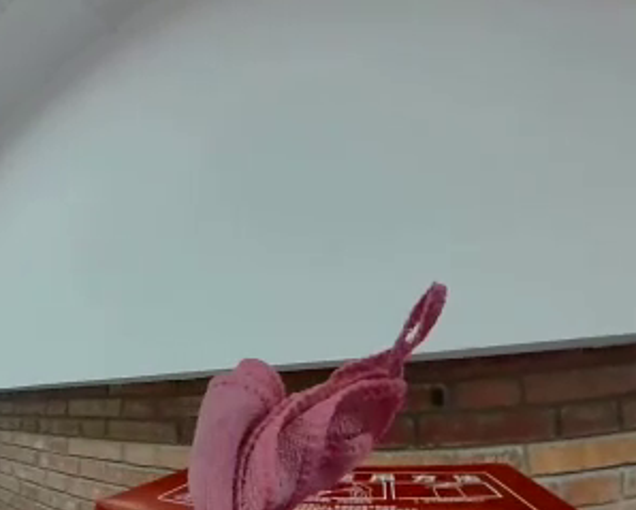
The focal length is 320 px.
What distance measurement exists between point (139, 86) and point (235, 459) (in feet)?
3.710

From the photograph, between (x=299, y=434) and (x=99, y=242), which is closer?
(x=299, y=434)

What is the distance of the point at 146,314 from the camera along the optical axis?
54.9cm

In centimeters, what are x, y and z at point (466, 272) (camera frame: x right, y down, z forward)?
(20.6, 1.6, 45.7)

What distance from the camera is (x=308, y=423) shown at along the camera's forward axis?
0.097m

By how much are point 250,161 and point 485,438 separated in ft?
2.097

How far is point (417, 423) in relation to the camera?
19.50 inches

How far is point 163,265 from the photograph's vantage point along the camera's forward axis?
0.585m

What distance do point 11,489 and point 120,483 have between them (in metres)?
0.605

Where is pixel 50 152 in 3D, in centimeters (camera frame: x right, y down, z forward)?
(-91.6, -44.0, 95.0)

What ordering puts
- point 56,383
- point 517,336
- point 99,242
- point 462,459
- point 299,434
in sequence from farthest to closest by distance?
point 99,242 → point 56,383 → point 462,459 → point 517,336 → point 299,434

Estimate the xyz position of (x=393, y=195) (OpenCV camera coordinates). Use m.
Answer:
(0.118, -0.094, 0.532)

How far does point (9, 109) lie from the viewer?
54.89 inches

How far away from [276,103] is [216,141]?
0.147 metres

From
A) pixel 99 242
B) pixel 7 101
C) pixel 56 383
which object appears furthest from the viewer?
pixel 7 101

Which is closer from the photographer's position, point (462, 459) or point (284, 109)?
point (462, 459)

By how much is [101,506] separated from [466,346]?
44.9 centimetres

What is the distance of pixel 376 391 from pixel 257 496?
0.055 m

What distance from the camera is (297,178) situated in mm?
590

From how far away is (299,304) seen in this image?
0.488 m

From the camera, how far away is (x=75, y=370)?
539 mm

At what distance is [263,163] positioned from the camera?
0.625 meters

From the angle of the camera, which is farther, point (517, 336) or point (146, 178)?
point (146, 178)
